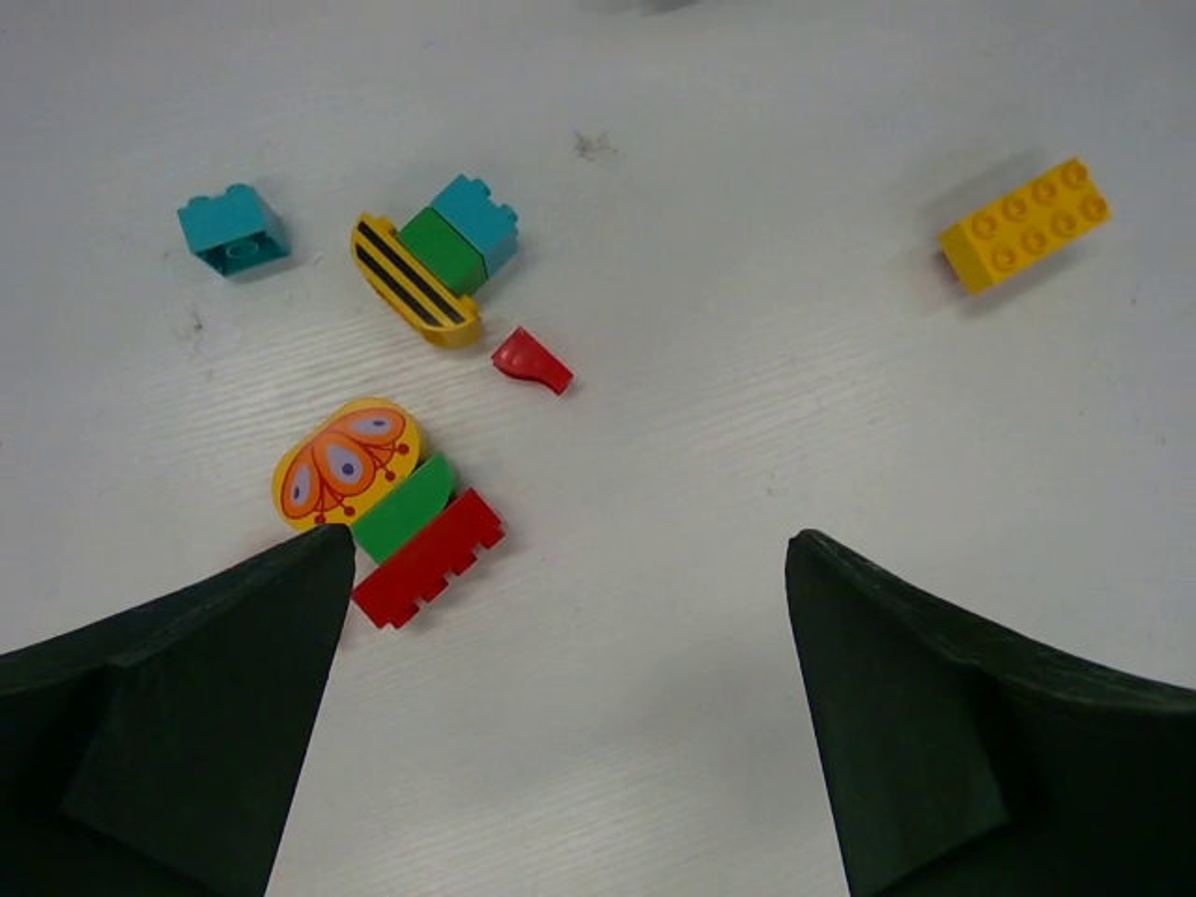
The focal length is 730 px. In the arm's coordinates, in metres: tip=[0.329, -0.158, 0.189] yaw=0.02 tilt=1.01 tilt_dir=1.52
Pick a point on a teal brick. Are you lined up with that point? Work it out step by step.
Teal brick: at (234, 230)
Where the gripper would land, going straight down: (540, 547)
Gap right in the picture ≈ -0.125 m
Gap up in the picture ≈ 0.126 m
Picture right, in the arm's axes = (cos(yaw), sin(yaw)) = (cos(0.02), sin(0.02)) = (1.000, 0.020)
Picture up, in the arm's axes = (-sin(yaw), cos(yaw)) = (-0.020, 1.000)
Move = gap right · picture right + gap up · picture up = -0.125 · (1.000, 0.020) + 0.126 · (-0.020, 1.000) = (-0.128, 0.123) m
Goal = tip + move = (0.329, -0.158) + (-0.128, 0.123) = (0.201, -0.035) m
Length of the move = √((-0.128)² + 0.123²) = 0.178 m
Lined up (within 0.02 m)? 0.178 ≥ 0.02, so no
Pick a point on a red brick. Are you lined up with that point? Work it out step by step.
Red brick: at (430, 557)
Where the gripper would land, going straight down: (540, 547)
Gap right in the picture ≈ -0.043 m
Gap up in the picture ≈ -0.004 m
Picture right, in the arm's axes = (cos(yaw), sin(yaw)) = (cos(0.02), sin(0.02)) = (1.000, 0.020)
Picture up, in the arm's axes = (-sin(yaw), cos(yaw)) = (-0.020, 1.000)
Move = gap right · picture right + gap up · picture up = -0.043 · (1.000, 0.020) + (-0.004) · (-0.020, 1.000) = (-0.043, -0.005) m
Goal = tip + move = (0.329, -0.158) + (-0.043, -0.005) = (0.286, -0.163) m
Length of the move = √((-0.043)² + (-0.005)²) = 0.043 m
Lined up (within 0.02 m)? 0.043 ≥ 0.02, so no
